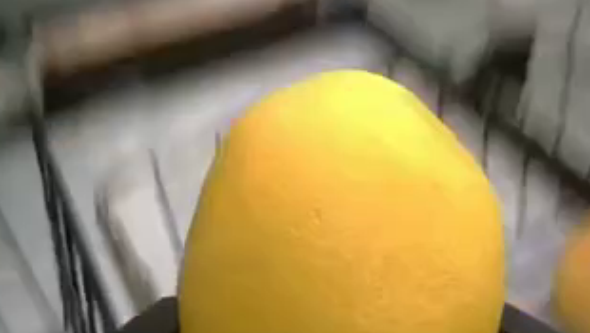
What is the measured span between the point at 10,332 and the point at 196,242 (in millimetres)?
329

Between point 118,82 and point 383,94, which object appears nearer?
point 383,94

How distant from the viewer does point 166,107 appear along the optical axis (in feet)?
1.816

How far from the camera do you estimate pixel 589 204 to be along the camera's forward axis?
0.424 m

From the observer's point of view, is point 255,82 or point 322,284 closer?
point 322,284

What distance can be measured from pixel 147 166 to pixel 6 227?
11.5 cm

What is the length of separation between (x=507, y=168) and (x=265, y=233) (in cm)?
40.1

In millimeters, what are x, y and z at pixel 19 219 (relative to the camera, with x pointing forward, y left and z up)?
(448, 205, -39)

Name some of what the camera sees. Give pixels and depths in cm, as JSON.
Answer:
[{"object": "yellow lemon", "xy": [341, 303], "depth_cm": 7.8}]

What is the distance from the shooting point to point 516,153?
463mm

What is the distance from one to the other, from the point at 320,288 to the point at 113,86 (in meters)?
0.537

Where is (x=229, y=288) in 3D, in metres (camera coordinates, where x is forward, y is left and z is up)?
(0.083, 0.009, -0.017)

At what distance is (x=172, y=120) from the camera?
538 millimetres

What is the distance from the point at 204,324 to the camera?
0.085 meters

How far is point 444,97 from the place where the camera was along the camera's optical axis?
20.54 inches

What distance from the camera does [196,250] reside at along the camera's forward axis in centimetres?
8.9

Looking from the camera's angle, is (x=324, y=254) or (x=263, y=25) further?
(x=263, y=25)

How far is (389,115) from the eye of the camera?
91 mm
